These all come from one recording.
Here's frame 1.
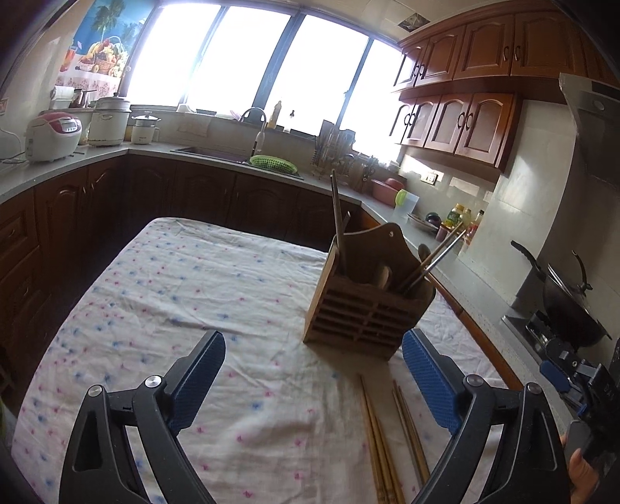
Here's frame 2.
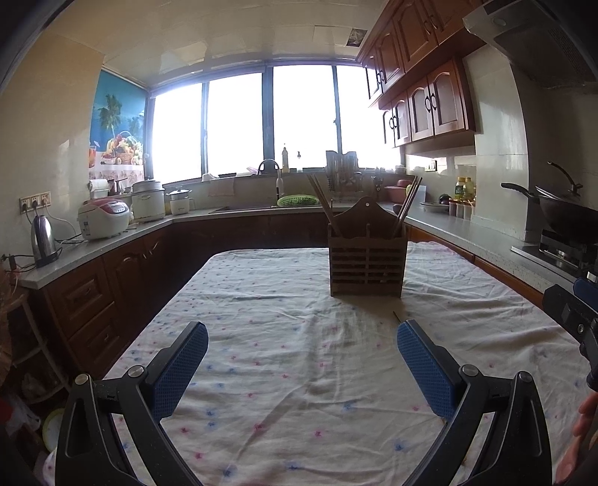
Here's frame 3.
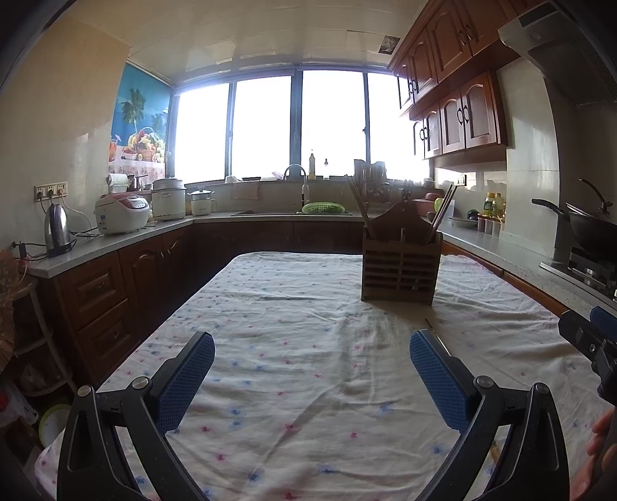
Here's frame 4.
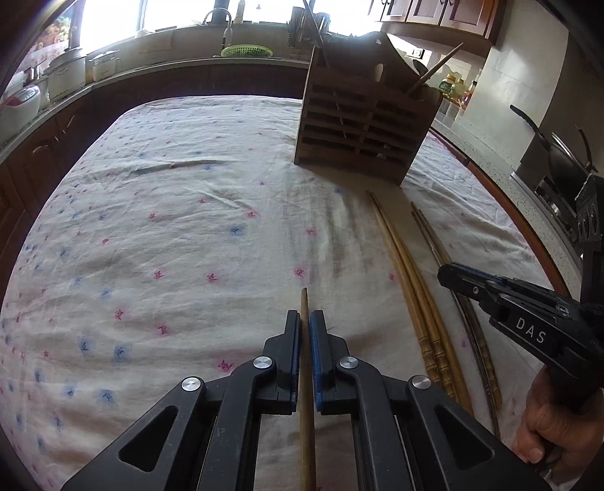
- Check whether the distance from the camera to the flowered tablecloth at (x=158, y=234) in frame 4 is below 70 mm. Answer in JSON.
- {"answer": false}
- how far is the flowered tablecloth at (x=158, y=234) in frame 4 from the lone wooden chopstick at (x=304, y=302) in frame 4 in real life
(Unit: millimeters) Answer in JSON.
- {"answer_mm": 123}
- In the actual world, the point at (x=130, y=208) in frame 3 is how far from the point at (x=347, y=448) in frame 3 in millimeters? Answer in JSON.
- {"answer_mm": 1257}
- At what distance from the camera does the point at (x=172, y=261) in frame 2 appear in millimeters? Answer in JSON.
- {"answer_mm": 1376}
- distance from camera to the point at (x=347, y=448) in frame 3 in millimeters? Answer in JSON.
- {"answer_mm": 151}
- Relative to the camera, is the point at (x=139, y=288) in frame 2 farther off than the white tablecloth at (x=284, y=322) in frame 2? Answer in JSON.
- {"answer": true}
